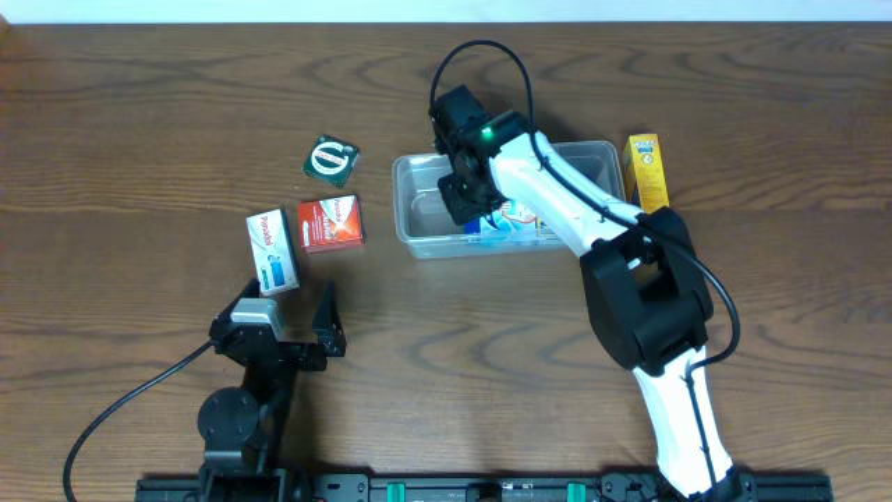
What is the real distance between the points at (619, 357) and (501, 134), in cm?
26.2
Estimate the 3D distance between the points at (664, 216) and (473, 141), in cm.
22.9
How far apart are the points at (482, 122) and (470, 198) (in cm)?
11.9
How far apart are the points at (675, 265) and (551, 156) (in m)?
0.169
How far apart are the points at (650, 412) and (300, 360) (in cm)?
37.6
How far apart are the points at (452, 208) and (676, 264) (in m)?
0.370
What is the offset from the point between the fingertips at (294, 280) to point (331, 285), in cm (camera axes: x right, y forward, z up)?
4.7, -1.9, -0.4
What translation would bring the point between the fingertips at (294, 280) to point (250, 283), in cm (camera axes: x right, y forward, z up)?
-5.0, -1.0, -0.3
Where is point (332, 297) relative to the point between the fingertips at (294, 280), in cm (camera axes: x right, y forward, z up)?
4.9, -2.2, -1.8
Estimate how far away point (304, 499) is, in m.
0.728
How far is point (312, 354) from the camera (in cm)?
69.0
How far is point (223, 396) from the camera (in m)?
0.601
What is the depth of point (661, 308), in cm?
55.5
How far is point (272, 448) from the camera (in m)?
0.661
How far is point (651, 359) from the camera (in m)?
0.559
